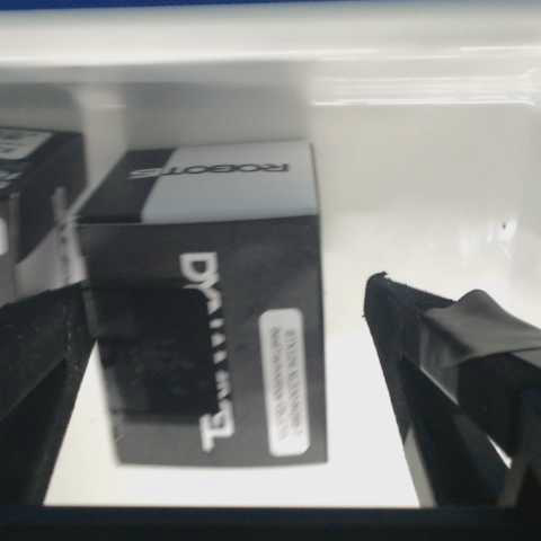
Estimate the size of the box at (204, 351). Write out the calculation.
Actual size ≈ 7.4 cm
Endpoints: (194, 146), (211, 465)
Size in pixels = sqrt((211 - 194)^2 + (465 - 146)^2) = 319 px
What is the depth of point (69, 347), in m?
0.14
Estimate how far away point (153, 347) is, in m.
0.15
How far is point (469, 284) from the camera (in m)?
0.19
